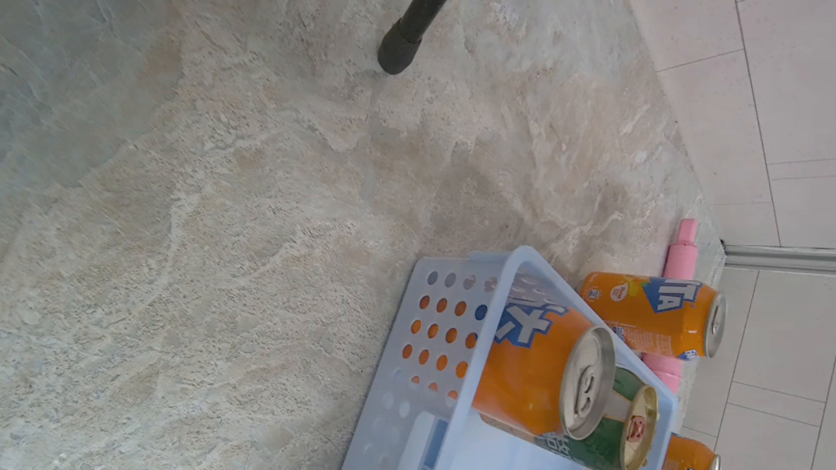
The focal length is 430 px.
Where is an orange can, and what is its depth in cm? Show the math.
Pixel: (667, 315)
Endpoints: (648, 352), (655, 277)
Span in pixels = √((655 - 648)² + (352 - 277)²) = 75 px
True span ≈ 6.2 cm
Depth = focal length · true span / span in pixels = 430 · 6.2 / 75 = 35.5 cm
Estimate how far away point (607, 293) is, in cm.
39.9
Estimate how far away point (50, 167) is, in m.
0.156
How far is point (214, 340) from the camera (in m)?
0.202
